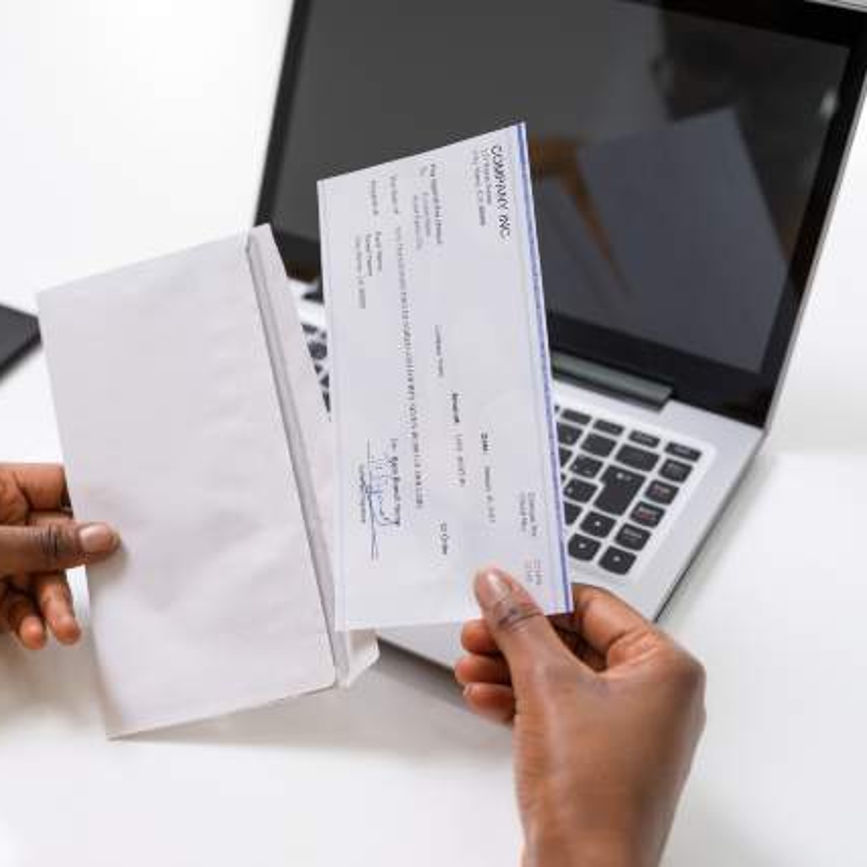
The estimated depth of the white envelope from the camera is 110.1 centimetres.
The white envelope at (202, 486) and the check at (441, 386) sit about 14.3 centimetres from each other.
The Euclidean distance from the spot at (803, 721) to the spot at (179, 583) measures 30.8 centimetres.
